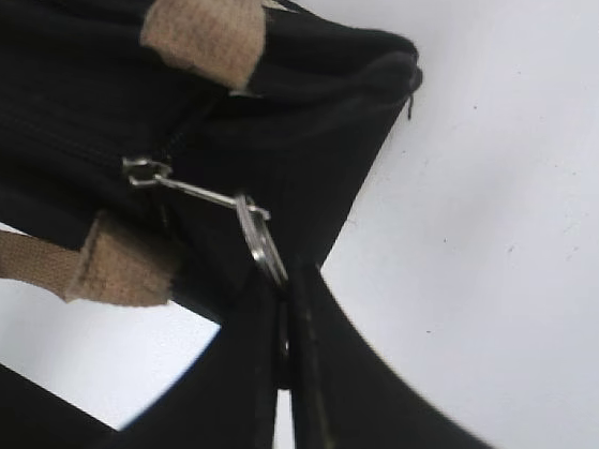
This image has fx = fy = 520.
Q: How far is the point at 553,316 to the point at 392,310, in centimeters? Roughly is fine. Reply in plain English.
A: distance from the point at 553,316 to the point at 392,310 is roughly 9 centimeters
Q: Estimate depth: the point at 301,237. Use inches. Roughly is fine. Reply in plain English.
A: From the lens, the point at 301,237 is about 12 inches away.
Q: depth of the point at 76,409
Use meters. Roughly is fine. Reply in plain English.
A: Seen from the camera, the point at 76,409 lies at a depth of 0.34 meters.
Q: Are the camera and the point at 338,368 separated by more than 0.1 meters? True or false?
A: false
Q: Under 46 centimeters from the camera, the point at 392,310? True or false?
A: true
